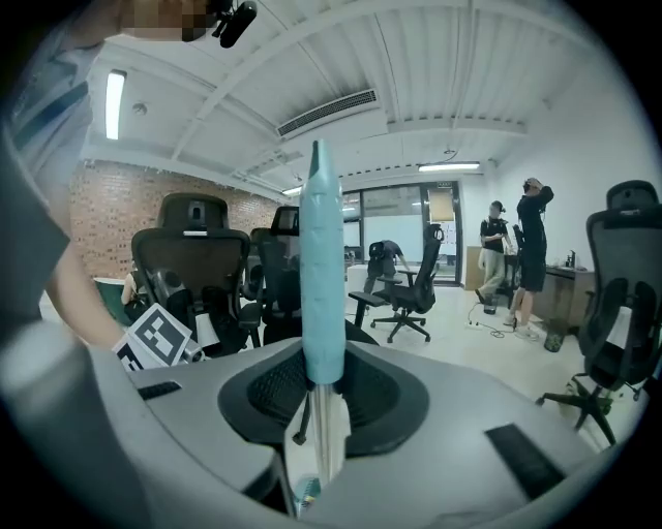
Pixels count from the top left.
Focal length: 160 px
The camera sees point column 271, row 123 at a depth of 189cm.
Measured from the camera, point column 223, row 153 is 236cm away.
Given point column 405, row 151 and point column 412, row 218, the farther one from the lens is point column 412, row 218.
